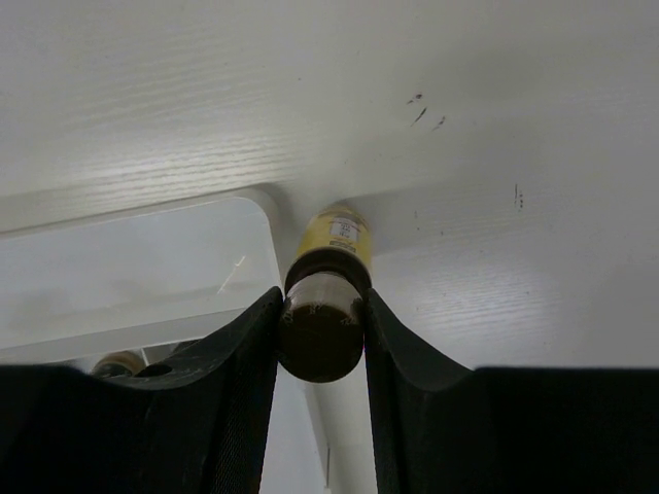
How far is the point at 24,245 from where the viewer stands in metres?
0.286

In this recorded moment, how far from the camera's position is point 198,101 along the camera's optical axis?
26.2cm

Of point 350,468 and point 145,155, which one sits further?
point 350,468

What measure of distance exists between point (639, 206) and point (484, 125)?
0.411 ft

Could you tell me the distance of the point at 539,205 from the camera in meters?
0.278

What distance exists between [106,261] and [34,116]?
0.106m

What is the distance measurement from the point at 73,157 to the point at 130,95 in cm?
6.0

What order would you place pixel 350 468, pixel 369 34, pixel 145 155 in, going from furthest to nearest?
pixel 350 468 → pixel 145 155 → pixel 369 34

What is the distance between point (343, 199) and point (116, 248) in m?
0.165

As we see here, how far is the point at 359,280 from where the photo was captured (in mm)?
157

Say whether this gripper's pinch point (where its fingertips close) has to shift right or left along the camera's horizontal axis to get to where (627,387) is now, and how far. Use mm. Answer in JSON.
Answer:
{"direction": "right", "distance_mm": 30}

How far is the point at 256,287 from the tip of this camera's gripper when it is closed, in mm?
154

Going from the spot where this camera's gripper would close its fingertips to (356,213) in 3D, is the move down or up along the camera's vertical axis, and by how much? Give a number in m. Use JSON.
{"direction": "up", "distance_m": 0.039}

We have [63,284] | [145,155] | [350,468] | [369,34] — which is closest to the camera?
[369,34]

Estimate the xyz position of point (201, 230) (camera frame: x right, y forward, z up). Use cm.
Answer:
(-9.6, 28.2, 1.0)

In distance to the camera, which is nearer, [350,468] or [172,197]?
[172,197]

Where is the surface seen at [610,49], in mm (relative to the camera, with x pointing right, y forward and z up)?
(171, 252, 122)

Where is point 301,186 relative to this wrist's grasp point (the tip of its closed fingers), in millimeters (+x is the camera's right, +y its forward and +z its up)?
(-20, 127, 58)

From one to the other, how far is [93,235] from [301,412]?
0.670ft

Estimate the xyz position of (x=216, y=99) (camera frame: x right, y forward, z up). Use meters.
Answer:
(-0.079, 0.261, 0.094)

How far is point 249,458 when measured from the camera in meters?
0.097

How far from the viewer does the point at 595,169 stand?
271 mm

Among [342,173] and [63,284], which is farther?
[63,284]

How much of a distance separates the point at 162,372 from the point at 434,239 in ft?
0.773

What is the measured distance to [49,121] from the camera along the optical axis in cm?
26.5

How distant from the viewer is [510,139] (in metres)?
0.266

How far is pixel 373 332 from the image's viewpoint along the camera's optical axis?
0.349 feet
